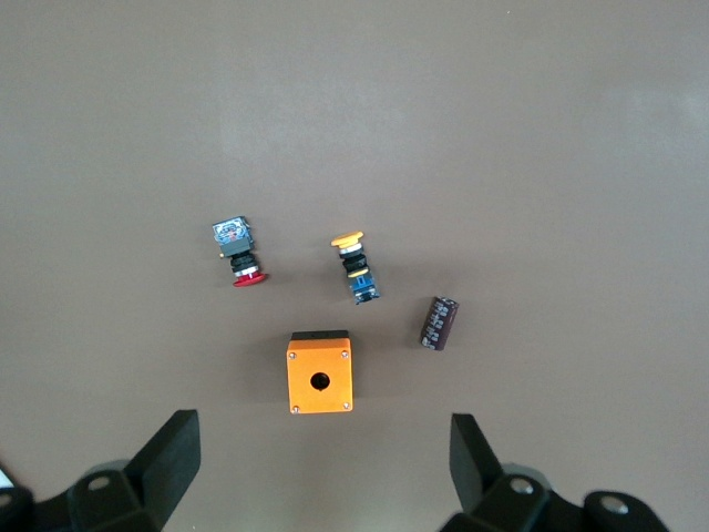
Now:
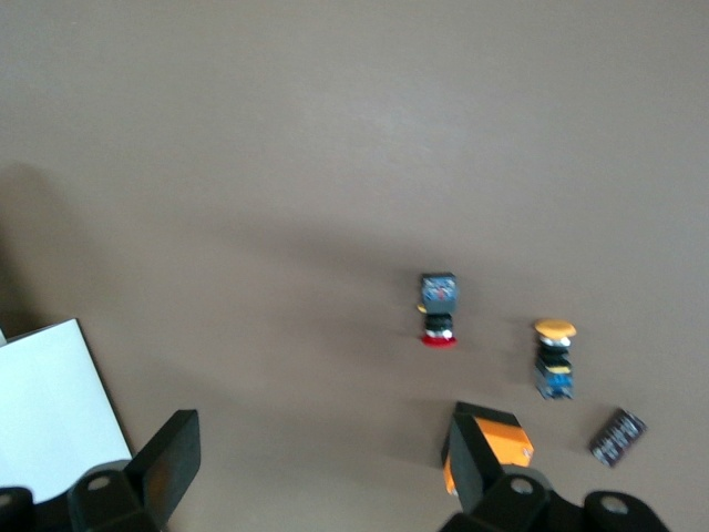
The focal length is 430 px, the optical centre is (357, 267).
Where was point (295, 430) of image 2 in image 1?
[156, 404]
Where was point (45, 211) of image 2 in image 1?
out of view
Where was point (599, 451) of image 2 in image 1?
[425, 339]
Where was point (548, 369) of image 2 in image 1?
[350, 276]
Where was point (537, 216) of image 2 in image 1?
[301, 143]
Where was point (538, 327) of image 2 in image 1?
[333, 242]
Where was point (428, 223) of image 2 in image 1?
[206, 176]
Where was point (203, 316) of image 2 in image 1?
[31, 321]
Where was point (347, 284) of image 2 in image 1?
[154, 252]
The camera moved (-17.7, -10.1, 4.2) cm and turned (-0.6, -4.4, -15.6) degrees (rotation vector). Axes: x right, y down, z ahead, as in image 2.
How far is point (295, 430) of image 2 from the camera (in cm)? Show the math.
Same point in image 1: (156, 404)
Lens distortion: small
With the camera's turn undone = (156, 404) rotated by (0.6, 4.4, 15.6) degrees = (168, 342)
Parallax in x = 168 - 295 = -127 px
Pixels from centre = 168 - 357 = -189 px
Depth = (focal length * move right - pixels from centre * move ahead) / parallax = (430 * (-17.7) - (-189) * 4.2) / (-127) = (-7611 - (-793.8)) / (-127) = -6817.2 / (-127) = 53.7 cm
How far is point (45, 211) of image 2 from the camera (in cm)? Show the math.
Same point in image 1: out of view, so can't triangulate
Estimated depth: about 49.3 cm
